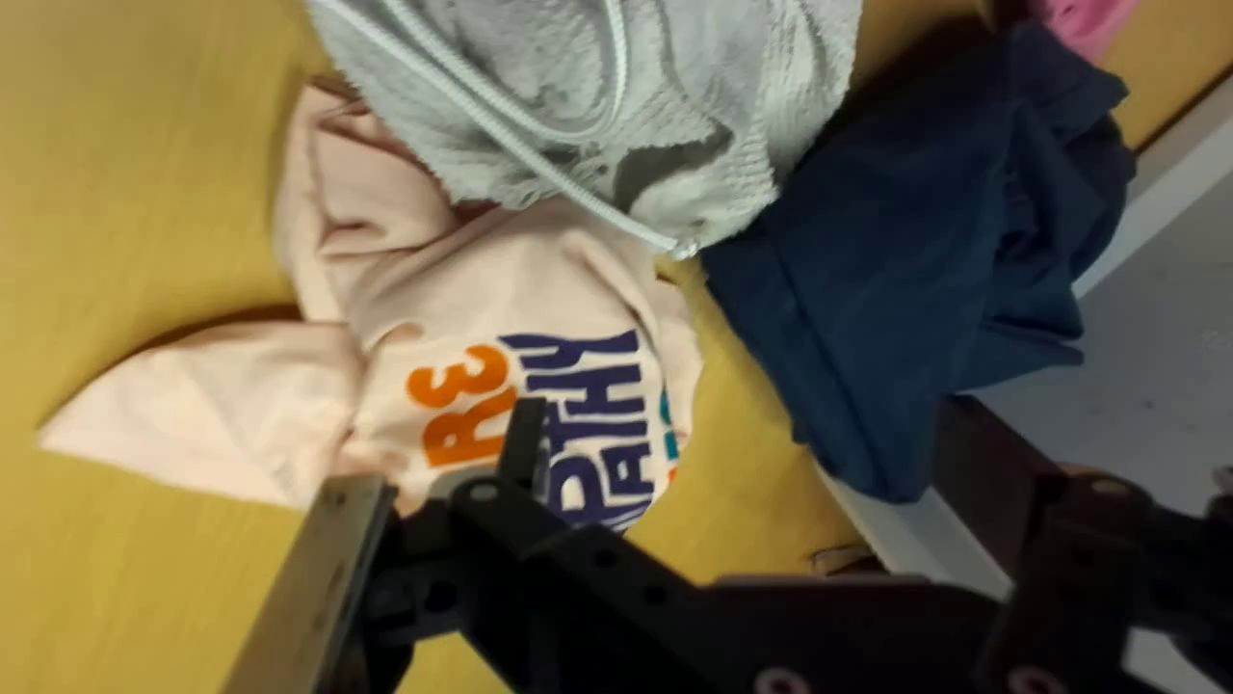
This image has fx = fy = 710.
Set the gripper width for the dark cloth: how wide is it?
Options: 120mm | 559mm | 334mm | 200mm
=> 200mm
